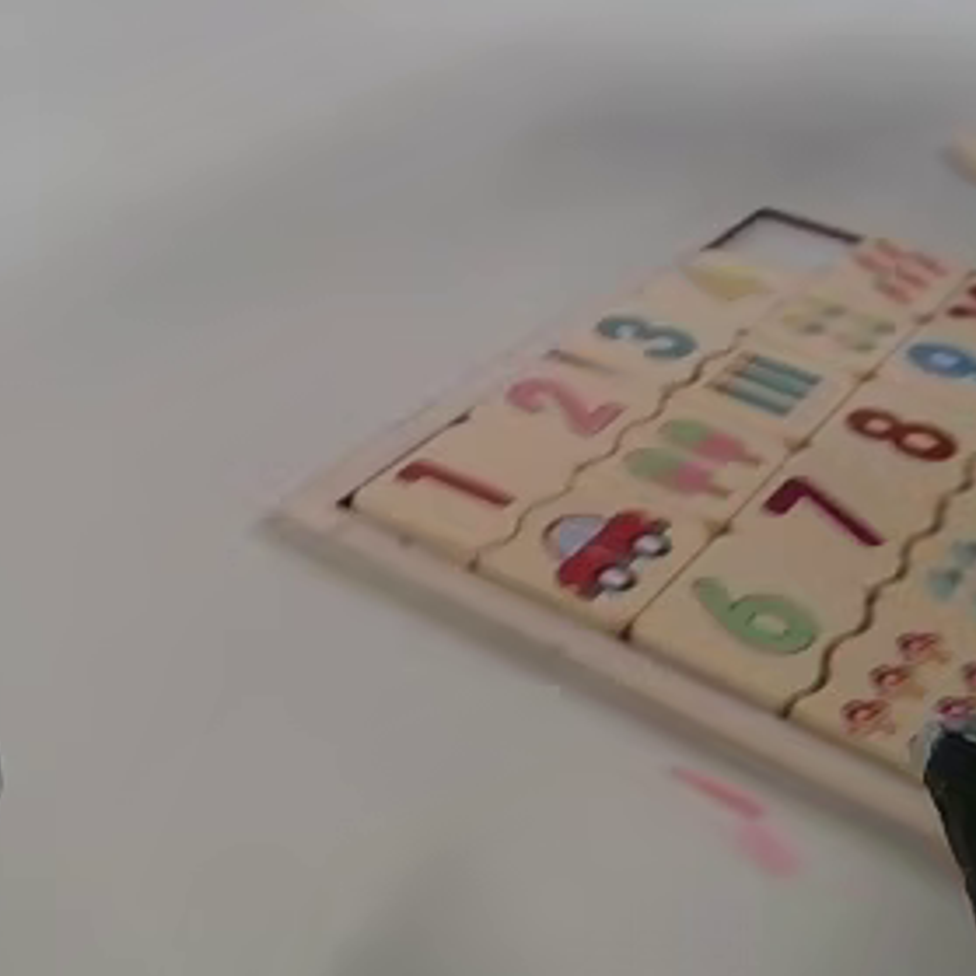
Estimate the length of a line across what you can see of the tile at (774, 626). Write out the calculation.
True size ≈ 2.6 cm
Opposite edges: (677, 580), (828, 652)
Size in pixels = √((828 - 677)² + (652 - 580)²) = 167 px
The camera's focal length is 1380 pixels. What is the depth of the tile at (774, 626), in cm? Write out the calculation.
Depth = focal length · true size / size in pixels = 1380 · 2.6 / 167 = 21.5 cm
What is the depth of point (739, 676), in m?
0.21
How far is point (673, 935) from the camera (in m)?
0.17
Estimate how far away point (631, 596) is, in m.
0.22
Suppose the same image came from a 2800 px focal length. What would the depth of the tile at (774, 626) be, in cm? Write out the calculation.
Depth = focal length · true size / size in pixels = 2800 · 2.6 / 167 = 43.6 cm
